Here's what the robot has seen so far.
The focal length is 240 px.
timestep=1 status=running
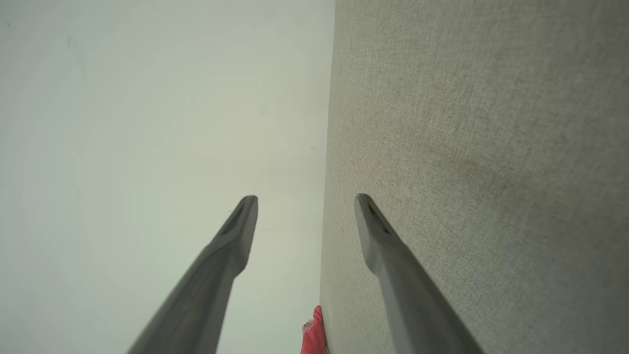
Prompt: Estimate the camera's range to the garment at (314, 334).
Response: 22.7 inches

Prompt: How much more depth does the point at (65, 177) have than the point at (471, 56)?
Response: 18.8 inches

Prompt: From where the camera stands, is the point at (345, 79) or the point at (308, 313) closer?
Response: the point at (345, 79)

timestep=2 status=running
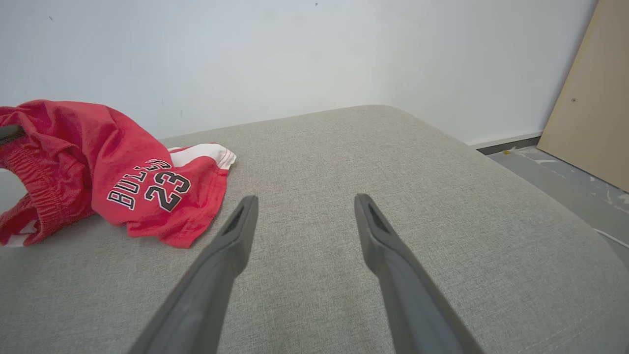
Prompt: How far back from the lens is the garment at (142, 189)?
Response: 8.8 inches

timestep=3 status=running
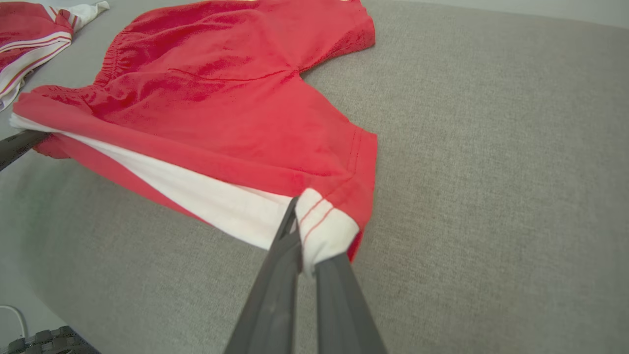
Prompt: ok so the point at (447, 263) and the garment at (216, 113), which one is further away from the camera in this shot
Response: the garment at (216, 113)

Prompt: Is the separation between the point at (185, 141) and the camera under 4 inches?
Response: no

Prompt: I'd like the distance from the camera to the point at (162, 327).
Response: 7.1 inches

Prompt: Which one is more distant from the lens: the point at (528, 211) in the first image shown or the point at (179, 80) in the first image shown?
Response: the point at (179, 80) in the first image shown

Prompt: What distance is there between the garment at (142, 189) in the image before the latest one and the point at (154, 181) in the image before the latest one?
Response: 0.5 inches

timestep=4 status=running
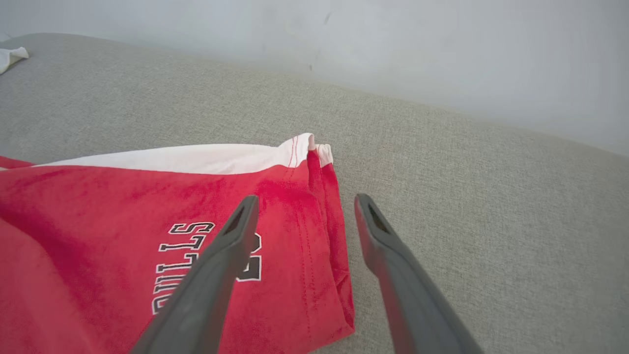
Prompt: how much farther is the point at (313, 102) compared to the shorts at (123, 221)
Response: 3.8 inches

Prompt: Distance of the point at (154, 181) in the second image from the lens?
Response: 9.0 inches

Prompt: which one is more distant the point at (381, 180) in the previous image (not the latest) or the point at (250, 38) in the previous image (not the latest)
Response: the point at (250, 38) in the previous image (not the latest)

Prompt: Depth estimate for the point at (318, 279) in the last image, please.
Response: 5.6 inches

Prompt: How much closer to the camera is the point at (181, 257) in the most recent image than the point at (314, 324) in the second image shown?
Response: 0.9 inches

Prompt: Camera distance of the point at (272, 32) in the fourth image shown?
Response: 16.5 inches

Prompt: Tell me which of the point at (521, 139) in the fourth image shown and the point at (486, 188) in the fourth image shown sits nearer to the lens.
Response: the point at (486, 188) in the fourth image shown

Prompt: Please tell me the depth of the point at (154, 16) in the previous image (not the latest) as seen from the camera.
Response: 11.5 inches

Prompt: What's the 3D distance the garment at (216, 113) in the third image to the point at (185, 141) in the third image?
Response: 1.7 inches

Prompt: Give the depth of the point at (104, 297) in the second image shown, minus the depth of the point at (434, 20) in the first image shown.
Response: 2.0 inches

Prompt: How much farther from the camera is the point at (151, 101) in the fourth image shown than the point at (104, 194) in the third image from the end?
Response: 1.6 inches

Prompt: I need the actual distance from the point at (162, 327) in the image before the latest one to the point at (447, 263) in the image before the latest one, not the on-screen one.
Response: 8.5 inches

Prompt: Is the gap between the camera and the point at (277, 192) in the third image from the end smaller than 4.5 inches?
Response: no

